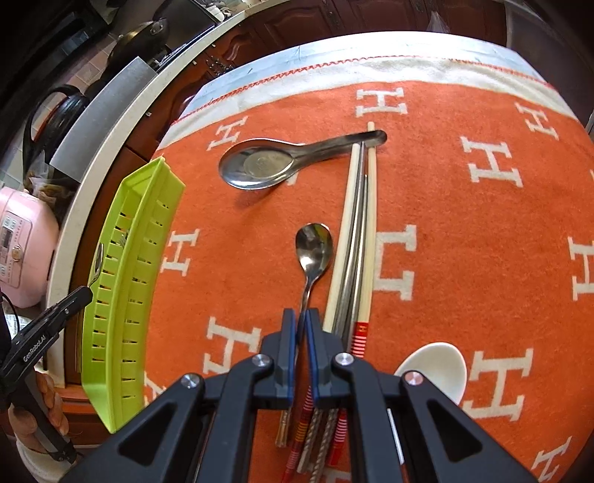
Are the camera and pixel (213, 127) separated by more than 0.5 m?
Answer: nope
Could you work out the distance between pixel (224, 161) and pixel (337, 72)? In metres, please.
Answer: 0.183
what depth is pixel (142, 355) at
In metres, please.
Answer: 0.174
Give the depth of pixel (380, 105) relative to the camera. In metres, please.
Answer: 0.158
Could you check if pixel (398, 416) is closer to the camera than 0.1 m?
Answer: yep
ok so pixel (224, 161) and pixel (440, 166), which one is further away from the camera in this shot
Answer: pixel (224, 161)
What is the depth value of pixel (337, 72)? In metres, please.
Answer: 0.200
